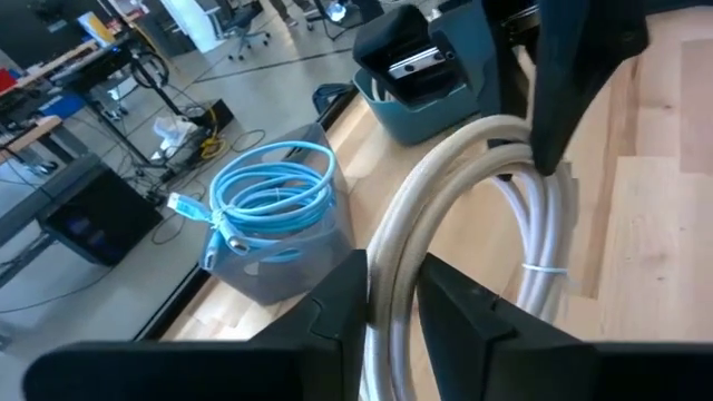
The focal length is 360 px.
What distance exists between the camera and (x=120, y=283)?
218.4 centimetres

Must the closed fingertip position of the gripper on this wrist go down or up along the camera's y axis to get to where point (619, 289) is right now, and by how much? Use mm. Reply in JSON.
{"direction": "down", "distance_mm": 42}

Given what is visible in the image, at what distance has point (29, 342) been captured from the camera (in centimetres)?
211.9

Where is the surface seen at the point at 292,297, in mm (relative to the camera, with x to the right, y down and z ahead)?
(-70, 97, 373)

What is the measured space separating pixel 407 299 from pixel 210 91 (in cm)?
458.9

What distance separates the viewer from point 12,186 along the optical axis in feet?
8.01

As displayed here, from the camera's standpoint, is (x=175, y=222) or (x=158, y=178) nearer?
(x=175, y=222)

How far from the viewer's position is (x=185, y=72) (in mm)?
4432

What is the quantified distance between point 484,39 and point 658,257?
0.726 ft

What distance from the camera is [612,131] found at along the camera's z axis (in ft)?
1.18

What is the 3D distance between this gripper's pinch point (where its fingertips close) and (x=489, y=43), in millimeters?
111

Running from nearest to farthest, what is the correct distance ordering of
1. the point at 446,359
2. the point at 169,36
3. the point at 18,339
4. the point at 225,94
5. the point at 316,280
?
the point at 446,359
the point at 316,280
the point at 18,339
the point at 225,94
the point at 169,36

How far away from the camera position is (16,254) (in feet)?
7.85

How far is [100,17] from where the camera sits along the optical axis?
2420 mm

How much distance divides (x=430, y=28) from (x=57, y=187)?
2.76m

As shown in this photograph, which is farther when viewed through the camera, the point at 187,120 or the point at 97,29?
the point at 187,120

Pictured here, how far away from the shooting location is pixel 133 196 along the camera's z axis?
2.41m

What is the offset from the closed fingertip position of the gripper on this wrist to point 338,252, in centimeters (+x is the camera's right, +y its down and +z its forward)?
(-3.1, 2.8, 24.1)

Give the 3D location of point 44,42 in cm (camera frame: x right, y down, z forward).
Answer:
(-197.0, -100.4, 223.1)

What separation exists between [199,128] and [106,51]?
2.695 feet

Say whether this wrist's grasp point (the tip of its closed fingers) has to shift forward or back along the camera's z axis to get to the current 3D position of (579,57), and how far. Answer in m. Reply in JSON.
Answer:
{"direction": "forward", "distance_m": 0.026}

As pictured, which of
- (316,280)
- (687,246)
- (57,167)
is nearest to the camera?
(687,246)

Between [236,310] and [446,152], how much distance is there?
0.35m

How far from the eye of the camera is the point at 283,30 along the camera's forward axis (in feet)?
15.24

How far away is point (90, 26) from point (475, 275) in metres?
3.04

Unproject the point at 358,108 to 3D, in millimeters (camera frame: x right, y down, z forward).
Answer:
(-3, -160, 607)
